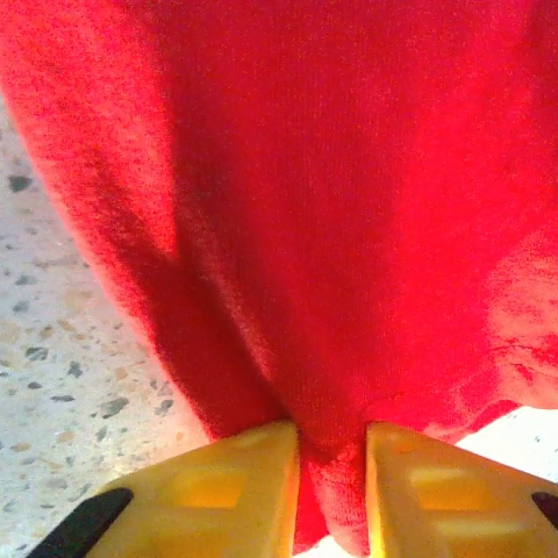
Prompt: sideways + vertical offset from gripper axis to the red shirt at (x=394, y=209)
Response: Right by 0.011 m, then up by 0.047 m.

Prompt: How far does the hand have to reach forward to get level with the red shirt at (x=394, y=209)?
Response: 0.010 m.

